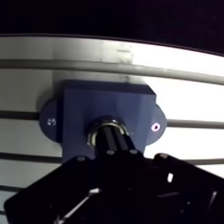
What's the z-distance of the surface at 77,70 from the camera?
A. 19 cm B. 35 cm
A.
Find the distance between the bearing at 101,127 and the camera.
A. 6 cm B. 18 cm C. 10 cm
B.
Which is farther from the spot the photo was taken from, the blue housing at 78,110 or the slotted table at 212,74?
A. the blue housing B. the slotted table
B.
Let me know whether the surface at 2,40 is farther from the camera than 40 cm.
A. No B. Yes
A.
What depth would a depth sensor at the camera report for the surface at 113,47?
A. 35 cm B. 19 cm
B.
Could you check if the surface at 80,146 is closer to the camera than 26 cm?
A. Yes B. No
A.
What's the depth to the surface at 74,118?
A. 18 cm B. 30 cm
A.
